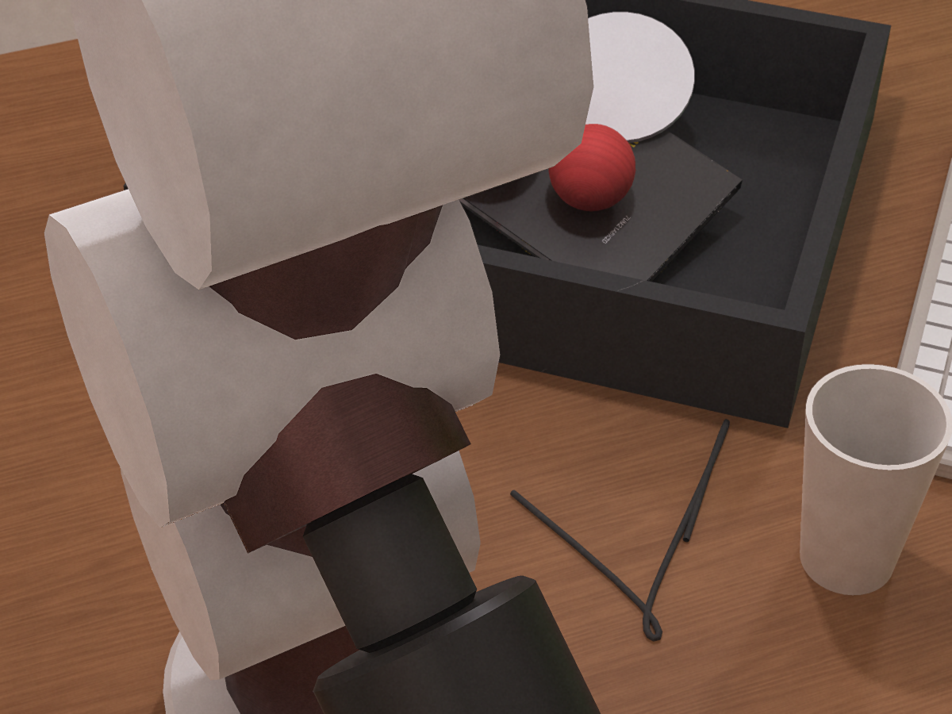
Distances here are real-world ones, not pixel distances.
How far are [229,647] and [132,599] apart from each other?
22.3cm

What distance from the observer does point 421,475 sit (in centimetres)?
73.4

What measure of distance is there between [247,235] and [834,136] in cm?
77.2

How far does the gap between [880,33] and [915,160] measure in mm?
88

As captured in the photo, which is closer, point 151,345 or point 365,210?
point 365,210

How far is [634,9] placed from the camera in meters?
1.197

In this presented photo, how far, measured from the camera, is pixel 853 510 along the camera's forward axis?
87.2cm

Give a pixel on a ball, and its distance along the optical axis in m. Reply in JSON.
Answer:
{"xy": [595, 170], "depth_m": 1.055}

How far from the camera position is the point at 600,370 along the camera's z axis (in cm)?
102.6

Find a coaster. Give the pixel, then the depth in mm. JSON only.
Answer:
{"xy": [637, 74], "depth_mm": 1134}

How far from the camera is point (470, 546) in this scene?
2.472 ft

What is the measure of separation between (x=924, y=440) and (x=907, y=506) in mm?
40

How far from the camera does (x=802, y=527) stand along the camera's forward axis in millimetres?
923

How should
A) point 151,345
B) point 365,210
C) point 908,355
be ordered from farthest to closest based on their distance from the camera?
1. point 908,355
2. point 151,345
3. point 365,210

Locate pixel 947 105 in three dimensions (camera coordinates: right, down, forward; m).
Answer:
(0.321, -0.171, 1.224)

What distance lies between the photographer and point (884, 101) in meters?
1.226

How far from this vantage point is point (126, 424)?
59.2 centimetres

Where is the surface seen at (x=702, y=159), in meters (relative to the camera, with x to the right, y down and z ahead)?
(0.141, -0.122, 1.116)

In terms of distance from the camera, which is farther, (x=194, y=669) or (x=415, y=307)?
(x=194, y=669)
